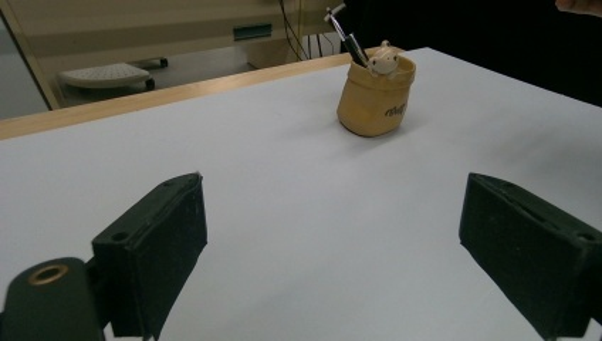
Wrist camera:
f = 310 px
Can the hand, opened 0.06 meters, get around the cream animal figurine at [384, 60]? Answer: Yep.
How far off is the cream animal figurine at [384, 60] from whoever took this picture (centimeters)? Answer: Approximately 30.9 centimeters.
